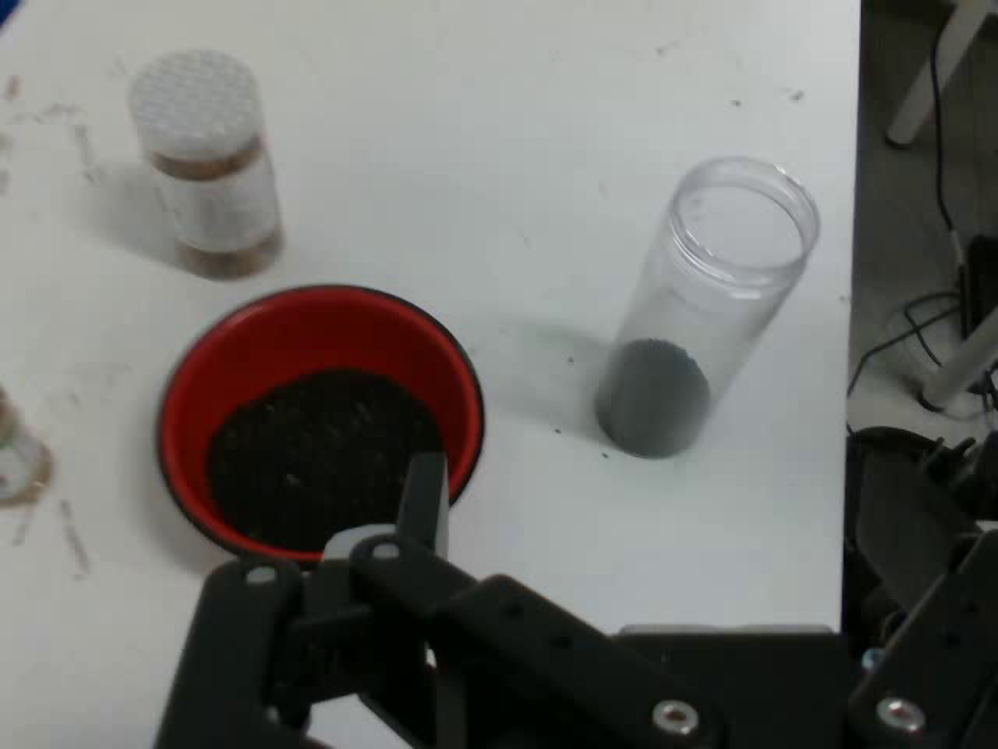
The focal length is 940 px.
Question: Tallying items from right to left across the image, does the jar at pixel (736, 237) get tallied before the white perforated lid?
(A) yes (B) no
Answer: A

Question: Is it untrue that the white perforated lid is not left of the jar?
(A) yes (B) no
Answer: A

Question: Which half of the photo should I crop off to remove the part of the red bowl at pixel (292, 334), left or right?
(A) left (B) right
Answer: A

